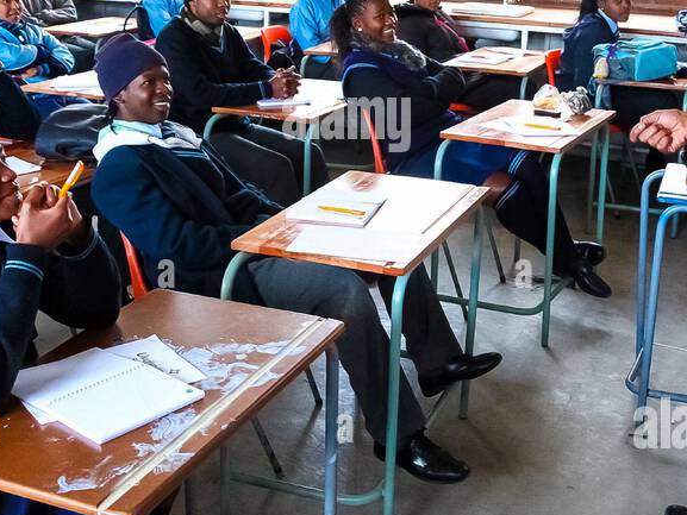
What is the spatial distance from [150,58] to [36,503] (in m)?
1.47

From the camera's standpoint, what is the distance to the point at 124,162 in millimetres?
2569

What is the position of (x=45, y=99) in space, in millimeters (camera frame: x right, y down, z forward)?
(-1446, -771, 4624)

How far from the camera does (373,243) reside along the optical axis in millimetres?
2367

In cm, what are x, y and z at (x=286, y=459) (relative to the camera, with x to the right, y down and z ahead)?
(-17, 59, 287)

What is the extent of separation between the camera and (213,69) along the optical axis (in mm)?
4493

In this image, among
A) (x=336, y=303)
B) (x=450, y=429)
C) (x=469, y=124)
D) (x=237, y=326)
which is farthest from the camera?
(x=469, y=124)

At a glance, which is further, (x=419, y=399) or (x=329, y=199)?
(x=419, y=399)

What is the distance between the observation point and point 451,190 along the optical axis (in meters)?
2.82

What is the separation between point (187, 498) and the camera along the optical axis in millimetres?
2303

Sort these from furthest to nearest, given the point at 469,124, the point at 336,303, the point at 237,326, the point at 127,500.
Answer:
the point at 469,124, the point at 336,303, the point at 237,326, the point at 127,500

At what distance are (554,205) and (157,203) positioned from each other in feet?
5.14

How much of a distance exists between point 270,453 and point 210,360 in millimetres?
969

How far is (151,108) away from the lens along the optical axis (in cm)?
278

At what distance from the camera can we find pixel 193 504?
232 cm

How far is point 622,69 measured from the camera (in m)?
4.94

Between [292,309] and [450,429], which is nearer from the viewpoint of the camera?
[292,309]

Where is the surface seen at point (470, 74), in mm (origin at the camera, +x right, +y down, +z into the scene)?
(752, -1083, 5598)

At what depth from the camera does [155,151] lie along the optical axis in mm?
2640

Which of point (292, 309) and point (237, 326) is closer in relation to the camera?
point (237, 326)

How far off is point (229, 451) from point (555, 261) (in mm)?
2030

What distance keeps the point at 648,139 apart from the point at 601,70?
288 cm

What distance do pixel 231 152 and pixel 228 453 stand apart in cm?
184
